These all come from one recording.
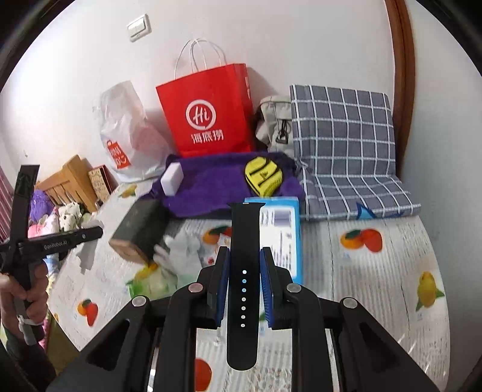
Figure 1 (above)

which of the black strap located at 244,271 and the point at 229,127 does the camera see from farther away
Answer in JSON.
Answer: {"answer": "point at 229,127"}
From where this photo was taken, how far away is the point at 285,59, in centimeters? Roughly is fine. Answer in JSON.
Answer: {"answer_cm": 39}
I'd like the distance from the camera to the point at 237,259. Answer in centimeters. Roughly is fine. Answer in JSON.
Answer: {"answer_cm": 11}
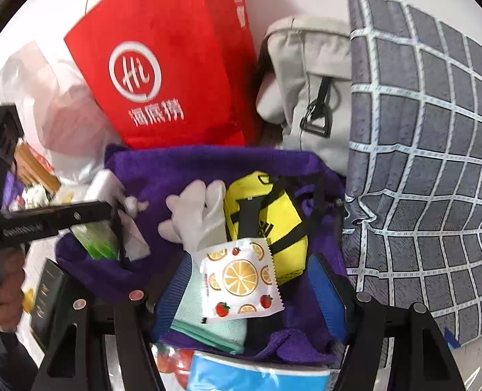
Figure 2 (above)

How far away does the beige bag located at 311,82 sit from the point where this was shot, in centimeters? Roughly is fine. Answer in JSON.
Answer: {"answer_cm": 18}
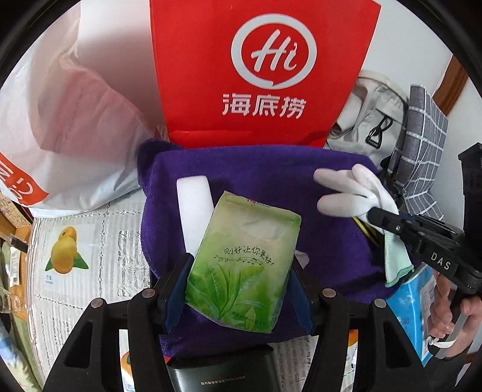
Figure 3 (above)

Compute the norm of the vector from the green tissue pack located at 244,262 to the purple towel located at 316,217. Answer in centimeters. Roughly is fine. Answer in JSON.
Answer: {"answer_cm": 16}
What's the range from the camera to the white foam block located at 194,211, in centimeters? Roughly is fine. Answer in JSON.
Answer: {"answer_cm": 15}
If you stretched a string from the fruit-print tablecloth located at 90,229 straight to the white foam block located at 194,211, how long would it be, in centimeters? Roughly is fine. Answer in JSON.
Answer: {"answer_cm": 15}
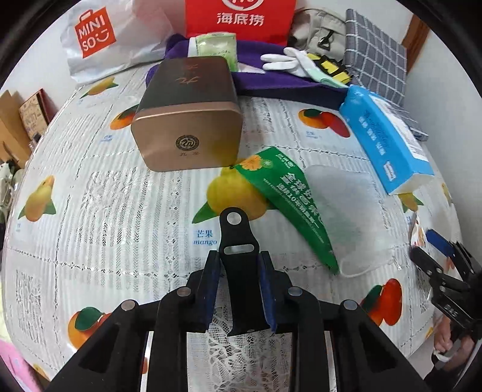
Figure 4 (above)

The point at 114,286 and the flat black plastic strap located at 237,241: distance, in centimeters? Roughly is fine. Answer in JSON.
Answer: {"answer_cm": 10}
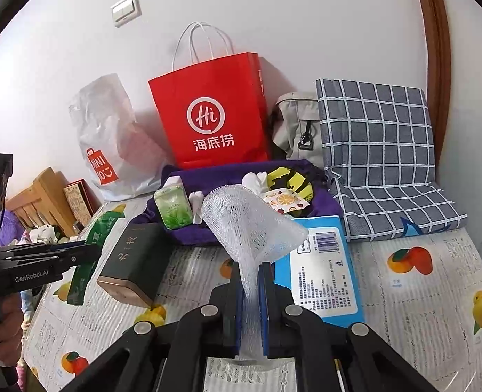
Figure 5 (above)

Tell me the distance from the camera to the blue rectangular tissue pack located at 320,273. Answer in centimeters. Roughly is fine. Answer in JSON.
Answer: {"answer_cm": 20}
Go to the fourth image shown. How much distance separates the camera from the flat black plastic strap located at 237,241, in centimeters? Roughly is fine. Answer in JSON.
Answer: {"answer_cm": 12}
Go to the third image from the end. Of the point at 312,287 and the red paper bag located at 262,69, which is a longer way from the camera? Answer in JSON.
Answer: {"answer": "red paper bag located at 262,69"}
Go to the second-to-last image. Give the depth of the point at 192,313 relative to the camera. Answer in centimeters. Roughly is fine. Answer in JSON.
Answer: {"answer_cm": 7}
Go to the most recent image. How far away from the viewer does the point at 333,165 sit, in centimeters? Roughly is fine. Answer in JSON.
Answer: {"answer_cm": 37}
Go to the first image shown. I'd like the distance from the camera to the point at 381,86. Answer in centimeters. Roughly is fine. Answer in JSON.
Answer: {"answer_cm": 37}
